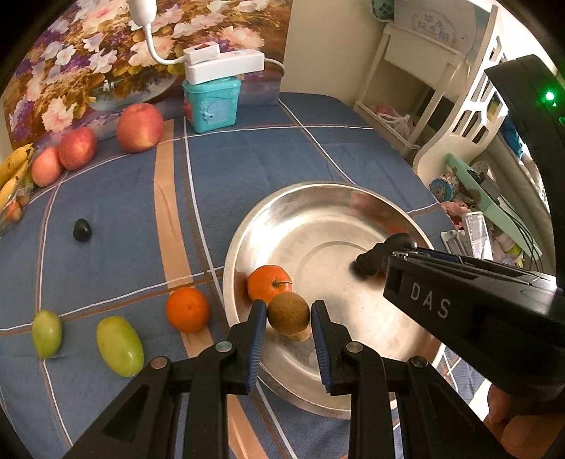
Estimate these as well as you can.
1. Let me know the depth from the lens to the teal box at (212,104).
255 mm
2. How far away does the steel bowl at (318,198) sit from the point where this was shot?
232 mm
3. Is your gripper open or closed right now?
Closed around a round item.
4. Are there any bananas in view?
Yes, there are bananas at the left edge of the table.
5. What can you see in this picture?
A black gripper holds a round brownish-orange item over a metal bowl on a table with a blue striped cloth, with fruit scattered around and a person's hand at the right edge.
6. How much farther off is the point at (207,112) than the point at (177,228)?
62 mm
